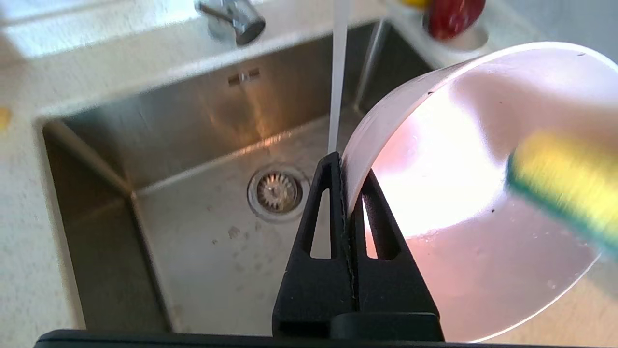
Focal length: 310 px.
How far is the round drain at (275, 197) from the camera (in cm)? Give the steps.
Actual size ≈ 11.4 cm
Endpoints: (268, 221), (285, 164)
Size in the image = sqrt((285 - 268)^2 + (221 - 164)^2) = 59 px
Distance = focal length * actual size / size in the image = 310 * 11.4 / 59 = 59.9 cm
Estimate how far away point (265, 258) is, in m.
0.52
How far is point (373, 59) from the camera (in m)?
0.56
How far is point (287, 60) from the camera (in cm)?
47.4
